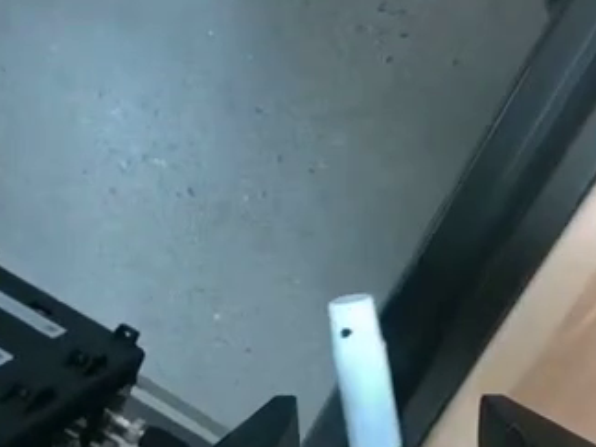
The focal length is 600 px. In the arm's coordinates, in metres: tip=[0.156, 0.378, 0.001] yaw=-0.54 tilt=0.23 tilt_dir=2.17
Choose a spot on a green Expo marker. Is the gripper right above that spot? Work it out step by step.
Green Expo marker: at (359, 346)
Going straight down, the gripper lands at: (390, 403)
Gap right in the picture ≈ -0.007 m
Gap up in the picture ≈ 0.011 m
Picture right, in the arm's axes = (cos(yaw), sin(yaw)) = (cos(-0.54), sin(-0.54)) = (0.858, -0.514)
Picture up, in the arm's axes = (-sin(yaw), cos(yaw)) = (0.514, 0.858)
Move = gap right * picture right + gap up * picture up = -0.007 * (0.858, -0.514) + 0.011 * (0.514, 0.858) = (0.000, 0.013) m
New position = tip + move = (0.156, 0.378) + (0.000, 0.013) = (0.156, 0.391) m
Length of the move = sqrt(0.000^2 + 0.013^2) = 0.013 m
Lined up (within 0.02 m)? 0.013 < 0.02, so yes
